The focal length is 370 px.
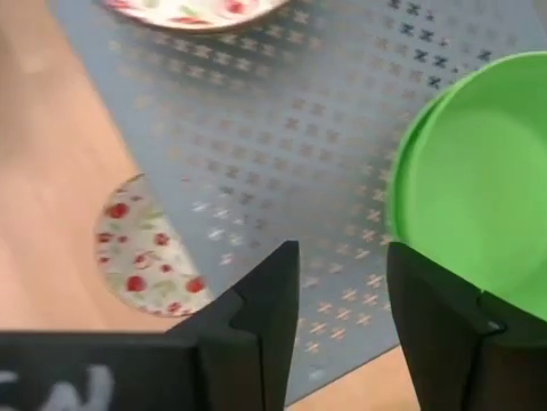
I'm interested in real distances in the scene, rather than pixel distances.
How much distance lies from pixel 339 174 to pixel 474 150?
70 mm

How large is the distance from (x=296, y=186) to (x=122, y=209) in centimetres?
18.1

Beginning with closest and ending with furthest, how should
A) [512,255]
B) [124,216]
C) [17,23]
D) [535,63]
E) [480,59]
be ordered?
[535,63], [512,255], [480,59], [124,216], [17,23]

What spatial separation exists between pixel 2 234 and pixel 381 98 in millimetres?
366

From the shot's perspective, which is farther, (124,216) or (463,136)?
(124,216)

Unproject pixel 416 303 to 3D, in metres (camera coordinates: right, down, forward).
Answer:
(0.033, 0.022, 0.081)

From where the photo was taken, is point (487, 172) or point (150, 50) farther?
point (150, 50)

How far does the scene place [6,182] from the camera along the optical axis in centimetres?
36.7

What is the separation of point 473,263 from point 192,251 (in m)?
0.146

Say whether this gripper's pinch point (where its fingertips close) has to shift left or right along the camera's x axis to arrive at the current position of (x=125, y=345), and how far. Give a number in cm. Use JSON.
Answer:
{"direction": "left", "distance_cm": 3.5}

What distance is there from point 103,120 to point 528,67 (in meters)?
0.346

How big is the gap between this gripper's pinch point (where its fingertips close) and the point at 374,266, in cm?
10.2

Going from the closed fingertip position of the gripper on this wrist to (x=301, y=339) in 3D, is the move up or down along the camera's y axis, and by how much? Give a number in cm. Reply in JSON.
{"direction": "down", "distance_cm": 5.6}

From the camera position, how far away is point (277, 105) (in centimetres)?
20.2

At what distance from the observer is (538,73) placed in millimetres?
153

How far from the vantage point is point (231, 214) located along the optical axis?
204 mm

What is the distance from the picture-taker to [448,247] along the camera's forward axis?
6.73 inches

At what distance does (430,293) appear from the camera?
74mm

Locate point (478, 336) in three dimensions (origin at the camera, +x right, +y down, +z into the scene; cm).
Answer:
(3.4, 2.2, 5.8)

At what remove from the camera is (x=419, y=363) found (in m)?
0.080

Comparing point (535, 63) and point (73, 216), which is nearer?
point (535, 63)

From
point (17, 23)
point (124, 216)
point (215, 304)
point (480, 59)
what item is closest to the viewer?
point (215, 304)

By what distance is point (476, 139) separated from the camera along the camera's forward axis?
0.176 metres

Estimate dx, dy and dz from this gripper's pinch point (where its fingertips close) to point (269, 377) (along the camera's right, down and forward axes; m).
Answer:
(-0.022, 0.013, -0.040)

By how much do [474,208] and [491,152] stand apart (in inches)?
1.19

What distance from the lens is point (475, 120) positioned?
17.4 centimetres

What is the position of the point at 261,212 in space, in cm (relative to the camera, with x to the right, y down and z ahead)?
(-0.6, 0.4, 20.3)
